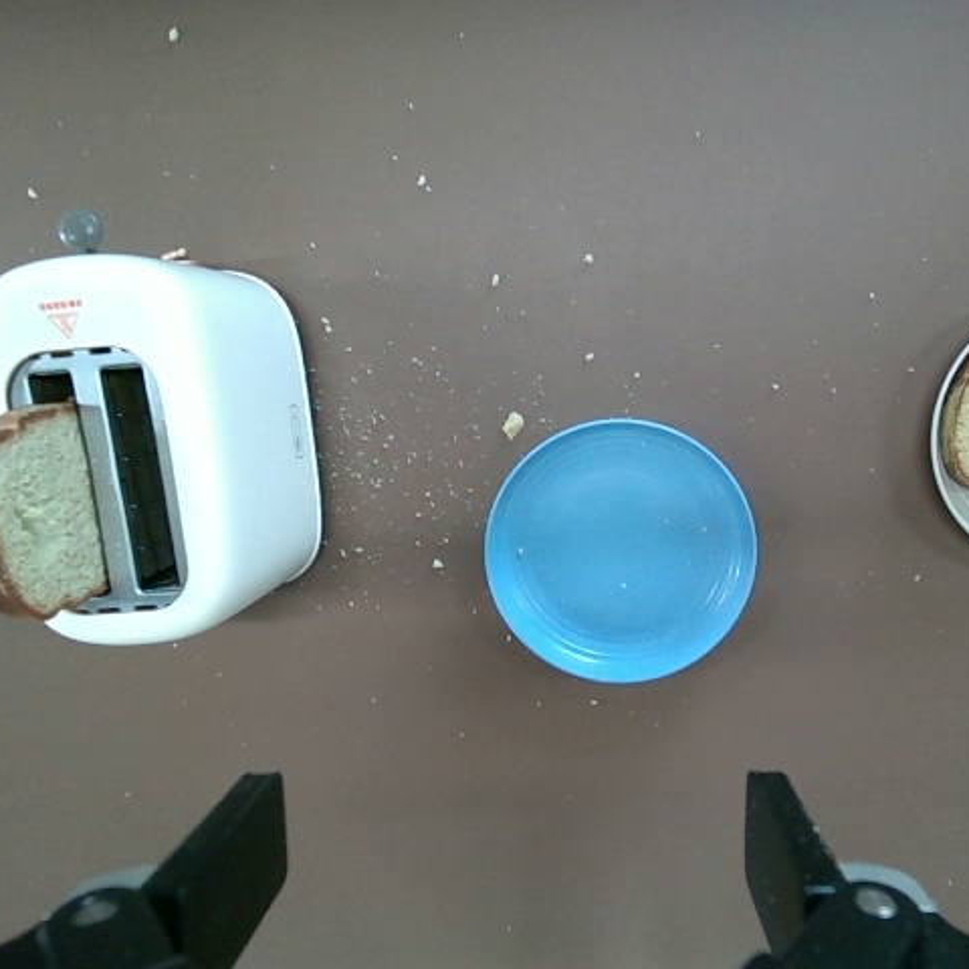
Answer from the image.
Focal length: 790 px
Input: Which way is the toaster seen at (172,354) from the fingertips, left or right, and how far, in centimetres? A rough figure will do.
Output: Left: 21 cm.
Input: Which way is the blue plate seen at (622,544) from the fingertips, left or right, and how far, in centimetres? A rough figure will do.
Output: Right: 5 cm.
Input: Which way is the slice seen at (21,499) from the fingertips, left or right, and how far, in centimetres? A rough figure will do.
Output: Left: 27 cm.
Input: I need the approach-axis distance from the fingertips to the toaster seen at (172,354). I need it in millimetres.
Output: 270 mm.
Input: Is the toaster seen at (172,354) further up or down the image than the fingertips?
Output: Up.
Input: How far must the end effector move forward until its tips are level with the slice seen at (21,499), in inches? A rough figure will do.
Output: 9 in.
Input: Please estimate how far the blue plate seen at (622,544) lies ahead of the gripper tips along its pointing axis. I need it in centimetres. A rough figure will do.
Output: 43 cm.
